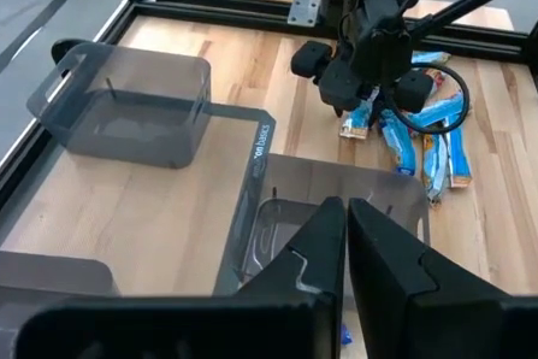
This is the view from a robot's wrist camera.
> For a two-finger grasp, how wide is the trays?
About 21.3 cm.
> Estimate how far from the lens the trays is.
About 57.1 cm.
